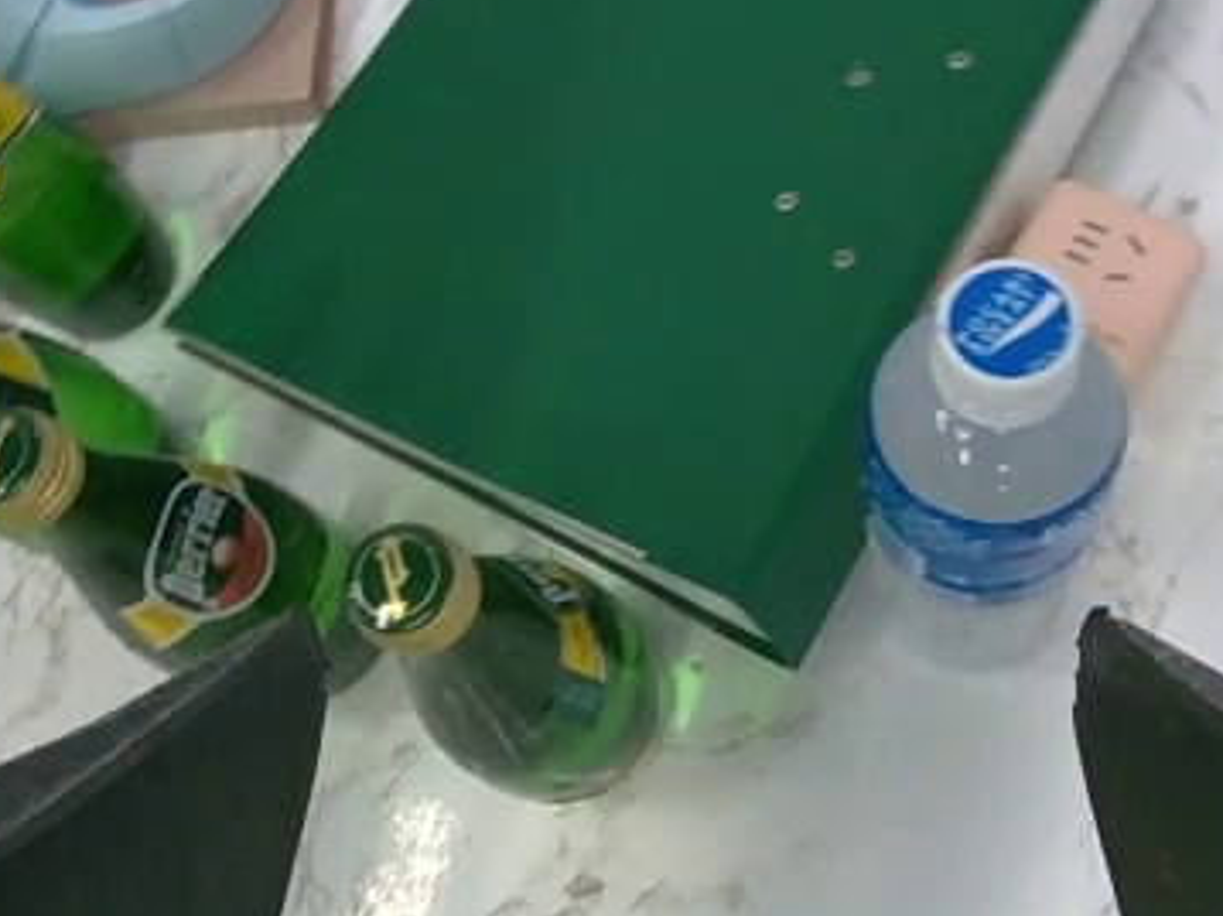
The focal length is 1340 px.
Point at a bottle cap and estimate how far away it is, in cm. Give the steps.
Pixel: (1009, 336)
Edge pixels: (996, 425), (1019, 262)
Span in the image = √((1019 - 996)² + (425 - 262)²) = 165 px
Physical span ≈ 3.3 cm
Distance = focal length · physical span / span in the image = 1340 · 3.3 / 165 = 26.8 cm
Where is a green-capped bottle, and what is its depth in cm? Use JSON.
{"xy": [8, 193], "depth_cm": 45.3}
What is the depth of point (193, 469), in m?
0.377
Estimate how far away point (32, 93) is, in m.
0.508
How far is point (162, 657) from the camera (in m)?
0.392
